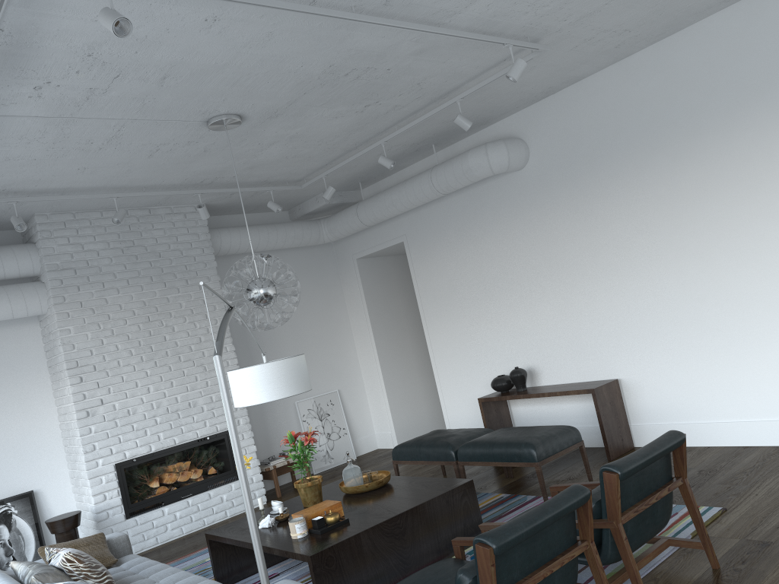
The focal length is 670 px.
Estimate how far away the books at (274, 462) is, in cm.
738.8
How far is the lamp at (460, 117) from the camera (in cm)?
536.6
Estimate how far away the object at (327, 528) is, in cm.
408.9
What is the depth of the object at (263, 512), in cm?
458.6
